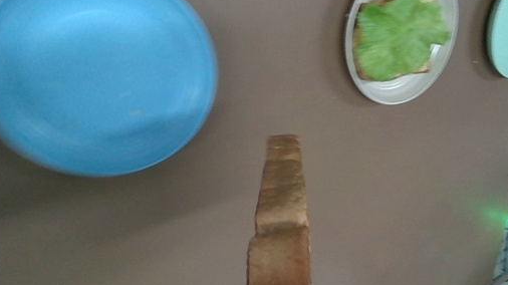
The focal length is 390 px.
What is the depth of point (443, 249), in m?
0.85
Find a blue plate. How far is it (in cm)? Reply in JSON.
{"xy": [90, 70], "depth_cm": 36.9}
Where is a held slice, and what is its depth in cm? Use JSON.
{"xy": [282, 251], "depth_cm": 12.7}
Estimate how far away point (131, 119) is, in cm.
40.5
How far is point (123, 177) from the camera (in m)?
0.43
